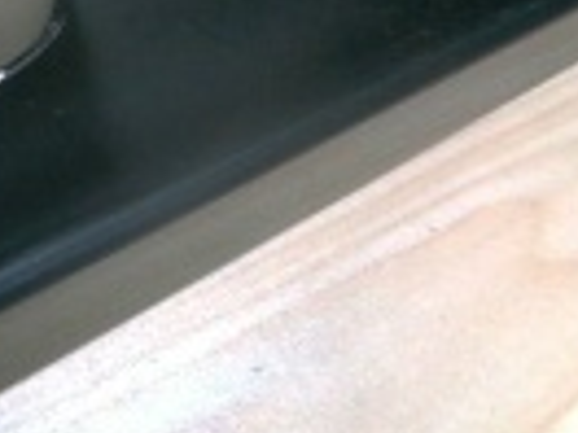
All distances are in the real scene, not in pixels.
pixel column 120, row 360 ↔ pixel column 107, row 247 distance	0.02 m.
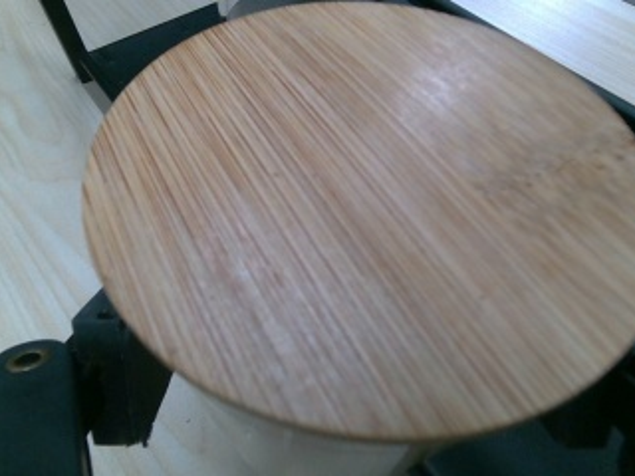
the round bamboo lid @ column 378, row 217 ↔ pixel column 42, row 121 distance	0.22 m.
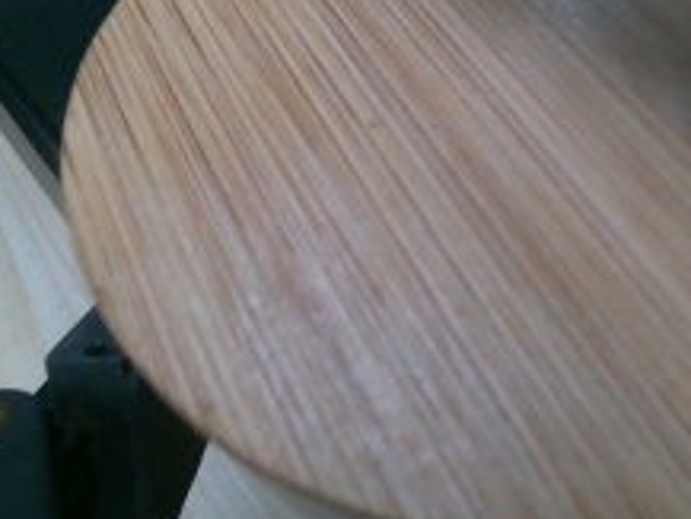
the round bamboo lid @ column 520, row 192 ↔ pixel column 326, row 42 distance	0.03 m.
